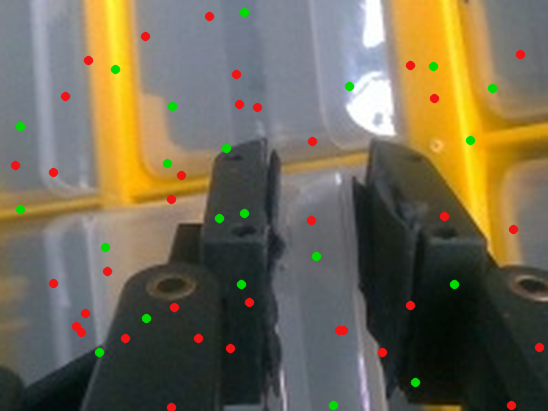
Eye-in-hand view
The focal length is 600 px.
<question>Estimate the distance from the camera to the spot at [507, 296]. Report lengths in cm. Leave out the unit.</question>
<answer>7.1</answer>
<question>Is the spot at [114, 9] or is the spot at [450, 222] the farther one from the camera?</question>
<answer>spot at [114, 9]</answer>
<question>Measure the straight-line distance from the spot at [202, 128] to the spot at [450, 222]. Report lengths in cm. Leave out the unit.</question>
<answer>9.0</answer>
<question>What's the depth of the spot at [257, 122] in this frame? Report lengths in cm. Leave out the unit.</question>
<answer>13.5</answer>
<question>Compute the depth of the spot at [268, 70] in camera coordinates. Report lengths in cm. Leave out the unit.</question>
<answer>13.8</answer>
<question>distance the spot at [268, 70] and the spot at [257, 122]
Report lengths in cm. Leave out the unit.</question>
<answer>1.3</answer>
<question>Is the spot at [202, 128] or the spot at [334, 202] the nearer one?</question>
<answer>spot at [334, 202]</answer>
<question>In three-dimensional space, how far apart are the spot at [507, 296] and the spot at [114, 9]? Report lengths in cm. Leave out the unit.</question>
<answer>13.8</answer>
